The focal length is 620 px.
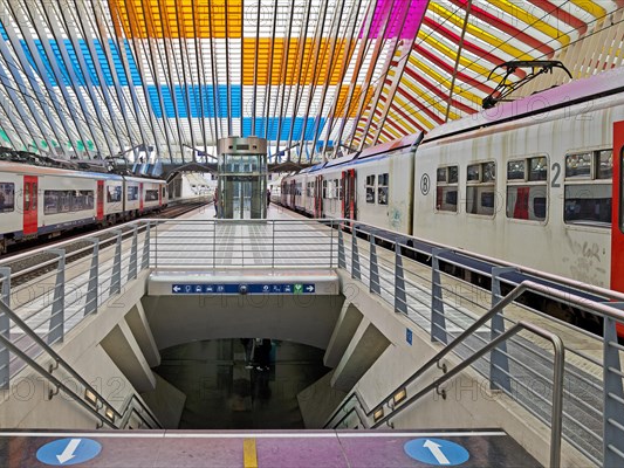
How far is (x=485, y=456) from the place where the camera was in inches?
164

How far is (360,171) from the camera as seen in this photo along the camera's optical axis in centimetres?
1934

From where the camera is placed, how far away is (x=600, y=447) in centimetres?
384

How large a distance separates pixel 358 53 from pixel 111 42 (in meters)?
15.4

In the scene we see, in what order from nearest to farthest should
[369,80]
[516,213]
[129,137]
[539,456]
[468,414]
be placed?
[539,456] < [468,414] < [516,213] < [369,80] < [129,137]

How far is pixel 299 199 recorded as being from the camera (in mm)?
38252

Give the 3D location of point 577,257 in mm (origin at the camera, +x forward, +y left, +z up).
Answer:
(7241, -3113, -281)

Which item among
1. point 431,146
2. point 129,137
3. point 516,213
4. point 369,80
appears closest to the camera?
point 516,213

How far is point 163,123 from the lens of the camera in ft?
169

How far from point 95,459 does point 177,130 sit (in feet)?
172

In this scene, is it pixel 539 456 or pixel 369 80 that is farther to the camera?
pixel 369 80

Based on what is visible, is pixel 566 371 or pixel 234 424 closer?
pixel 566 371

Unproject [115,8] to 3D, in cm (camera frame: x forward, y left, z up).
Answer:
(3042, 966, 1107)

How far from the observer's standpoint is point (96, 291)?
7.70m

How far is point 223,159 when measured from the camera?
74.8 feet

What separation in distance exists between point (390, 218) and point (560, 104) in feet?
25.0

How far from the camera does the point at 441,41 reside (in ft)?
103

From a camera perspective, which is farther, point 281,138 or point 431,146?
point 281,138

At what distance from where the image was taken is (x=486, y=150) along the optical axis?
9828 mm

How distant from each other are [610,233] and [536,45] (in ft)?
66.6

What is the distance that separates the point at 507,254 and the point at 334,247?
6867mm

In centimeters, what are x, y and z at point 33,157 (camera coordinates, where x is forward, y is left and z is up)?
(1940, 872, 240)

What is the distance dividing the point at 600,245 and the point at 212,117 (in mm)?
52292
